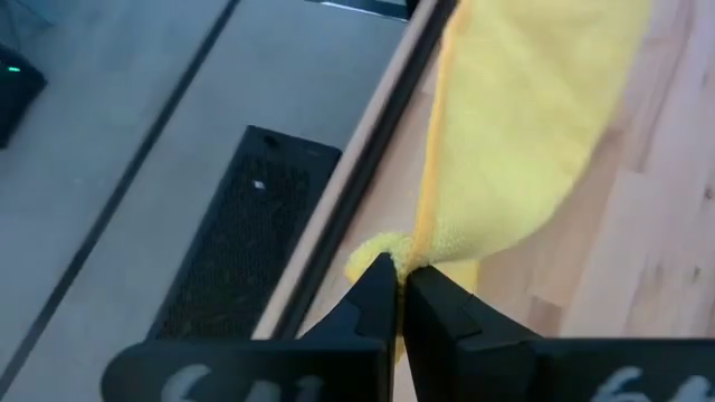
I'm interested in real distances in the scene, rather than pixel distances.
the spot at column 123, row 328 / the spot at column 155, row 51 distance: 1.33 m
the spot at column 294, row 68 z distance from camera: 1.56 m
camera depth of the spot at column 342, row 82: 1.48 m
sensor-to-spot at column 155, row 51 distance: 1.81 m
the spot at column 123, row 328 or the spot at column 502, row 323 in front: the spot at column 502, row 323
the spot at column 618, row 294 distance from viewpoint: 0.32 m
